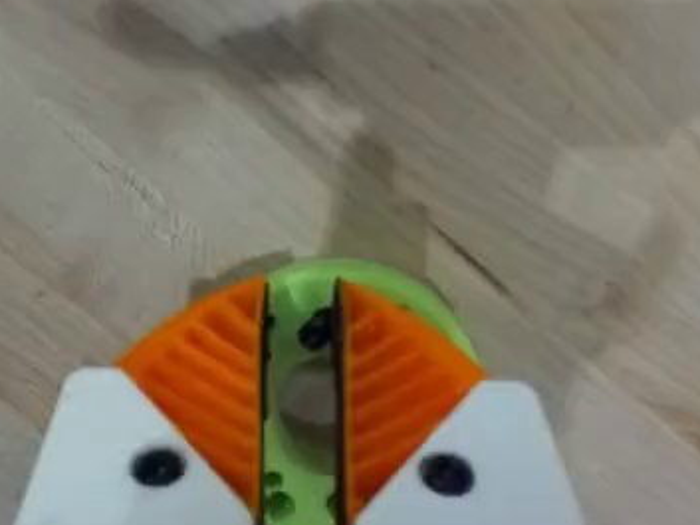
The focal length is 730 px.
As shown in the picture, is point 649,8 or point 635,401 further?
point 635,401

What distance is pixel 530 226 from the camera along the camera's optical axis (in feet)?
0.712

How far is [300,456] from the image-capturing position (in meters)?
0.204

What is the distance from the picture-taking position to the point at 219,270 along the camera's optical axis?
0.219 m

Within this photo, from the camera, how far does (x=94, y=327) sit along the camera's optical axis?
0.223 metres

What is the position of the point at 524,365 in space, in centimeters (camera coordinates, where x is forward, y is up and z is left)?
(22.6, -3.2, -5.3)

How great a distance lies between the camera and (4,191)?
21.3 centimetres

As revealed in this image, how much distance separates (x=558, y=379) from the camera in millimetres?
227

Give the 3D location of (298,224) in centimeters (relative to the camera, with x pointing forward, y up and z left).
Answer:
(21.6, 1.1, 1.6)

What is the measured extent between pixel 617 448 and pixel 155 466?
0.153 m

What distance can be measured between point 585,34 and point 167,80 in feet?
0.383

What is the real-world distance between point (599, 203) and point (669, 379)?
0.059 metres

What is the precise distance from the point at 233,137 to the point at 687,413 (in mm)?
161

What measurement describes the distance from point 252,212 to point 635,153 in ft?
0.361

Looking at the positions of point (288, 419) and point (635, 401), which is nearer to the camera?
point (288, 419)

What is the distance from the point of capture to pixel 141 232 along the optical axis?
0.710ft

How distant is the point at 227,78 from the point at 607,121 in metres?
0.108

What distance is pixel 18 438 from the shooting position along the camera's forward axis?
0.759ft

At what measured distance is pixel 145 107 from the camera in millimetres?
208

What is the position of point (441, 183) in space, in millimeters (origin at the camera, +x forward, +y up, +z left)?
(214, 23, -26)
